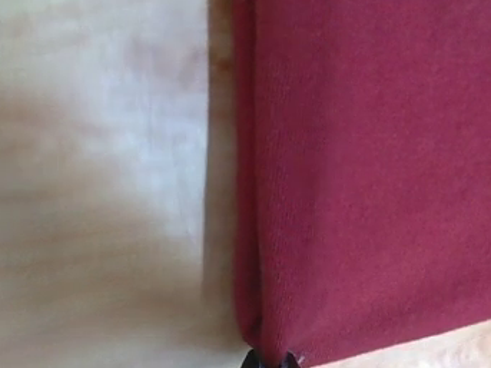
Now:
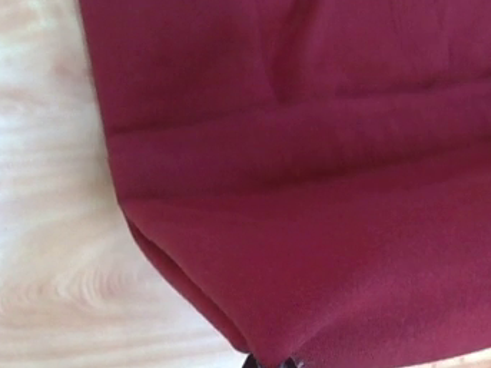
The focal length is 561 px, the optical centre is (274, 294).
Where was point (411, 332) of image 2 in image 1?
moved
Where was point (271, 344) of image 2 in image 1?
moved
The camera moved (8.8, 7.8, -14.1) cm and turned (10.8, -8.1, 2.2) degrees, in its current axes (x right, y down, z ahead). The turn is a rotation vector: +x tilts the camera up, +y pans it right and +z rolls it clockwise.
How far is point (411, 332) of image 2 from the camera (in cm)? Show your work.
Match in image 1: it moved, so can't triangulate
Estimated depth ~ 17.1 cm
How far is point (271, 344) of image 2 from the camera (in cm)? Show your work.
Match in image 1: it moved, so can't triangulate
Estimated depth ~ 13.9 cm
